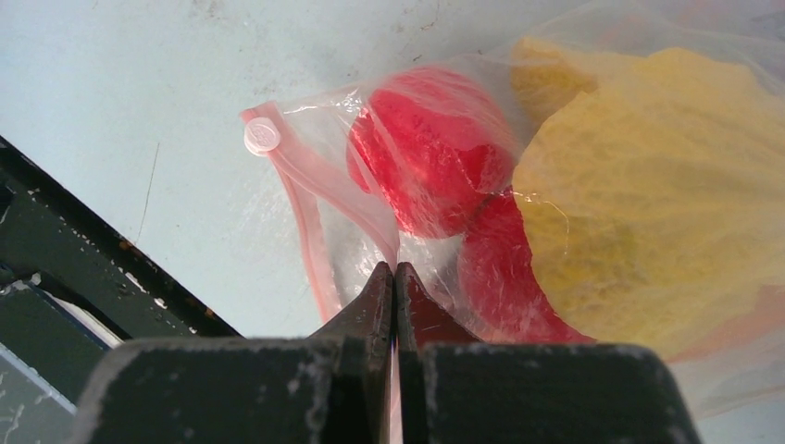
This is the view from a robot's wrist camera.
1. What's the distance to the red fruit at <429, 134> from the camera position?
It's roughly 0.166 m from the lens.
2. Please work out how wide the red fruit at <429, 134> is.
Close to 0.068 m.
